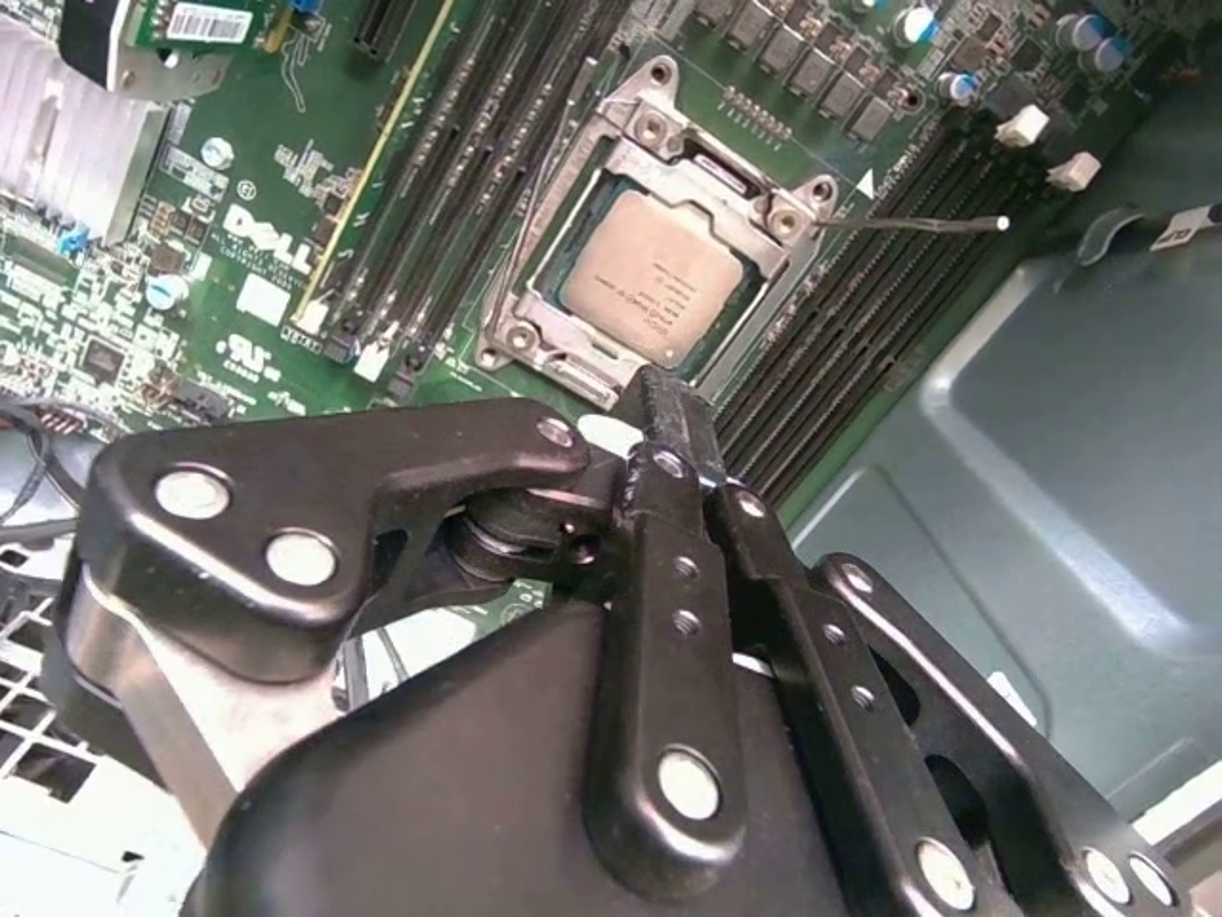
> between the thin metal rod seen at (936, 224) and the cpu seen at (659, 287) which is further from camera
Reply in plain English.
The farther one is the cpu.
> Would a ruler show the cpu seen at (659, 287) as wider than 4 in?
no
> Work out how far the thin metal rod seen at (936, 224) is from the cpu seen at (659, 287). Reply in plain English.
Around 3.1 in, point to point.
